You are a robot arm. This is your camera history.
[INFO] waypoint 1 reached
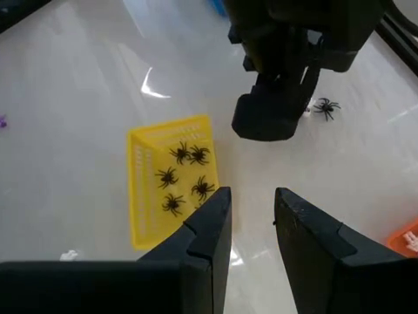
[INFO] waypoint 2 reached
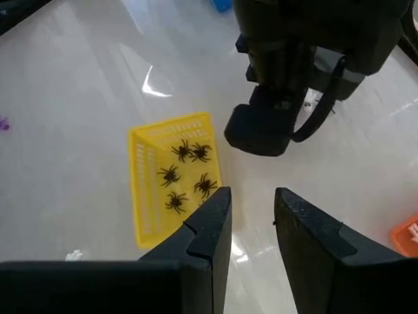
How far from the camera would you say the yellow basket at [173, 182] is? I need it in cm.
40.3 cm
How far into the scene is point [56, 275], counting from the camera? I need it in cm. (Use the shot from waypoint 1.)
3.6 cm
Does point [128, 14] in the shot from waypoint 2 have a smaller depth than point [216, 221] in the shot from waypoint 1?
no
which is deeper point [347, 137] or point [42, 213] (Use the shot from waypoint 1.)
point [42, 213]
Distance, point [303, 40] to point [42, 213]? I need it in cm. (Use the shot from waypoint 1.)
43.6 cm
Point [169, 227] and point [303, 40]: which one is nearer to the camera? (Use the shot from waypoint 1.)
point [303, 40]
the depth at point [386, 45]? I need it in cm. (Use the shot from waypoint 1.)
37.2 cm
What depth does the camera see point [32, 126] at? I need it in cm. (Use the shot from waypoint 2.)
49.8 cm
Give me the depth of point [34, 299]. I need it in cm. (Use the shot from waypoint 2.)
3.6 cm
